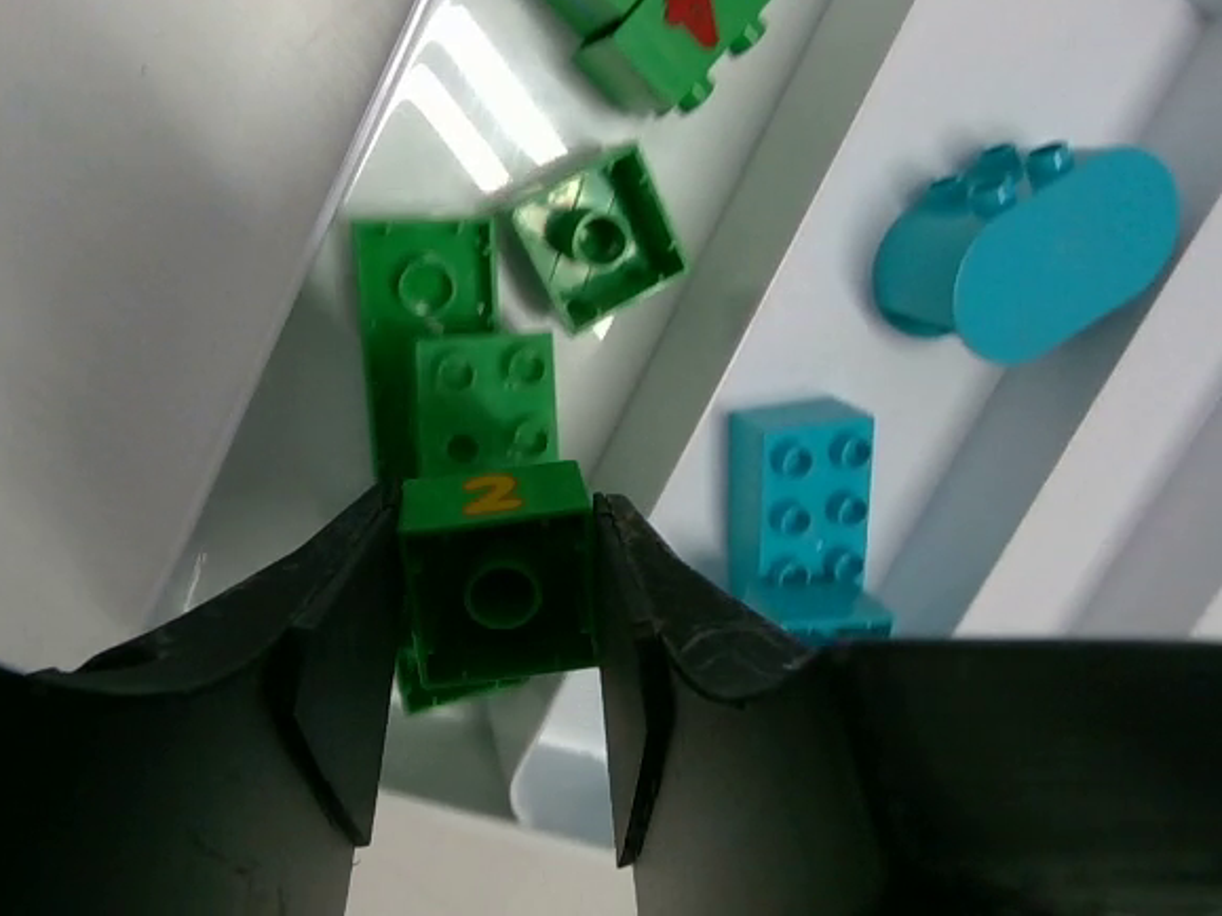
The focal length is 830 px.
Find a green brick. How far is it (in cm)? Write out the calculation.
Position in the image: (596, 235)
Edges: (535, 270), (662, 203)
Size in the image = sqrt((662 - 535)^2 + (270 - 203)^2) = 144 px
Real size: about 3.2 cm
Distance = focal length * real size / size in the image = 830 * 3.2 / 144 = 18.4 cm
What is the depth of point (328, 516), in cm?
21.1
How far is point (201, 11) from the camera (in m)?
0.17
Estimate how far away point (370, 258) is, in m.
0.18
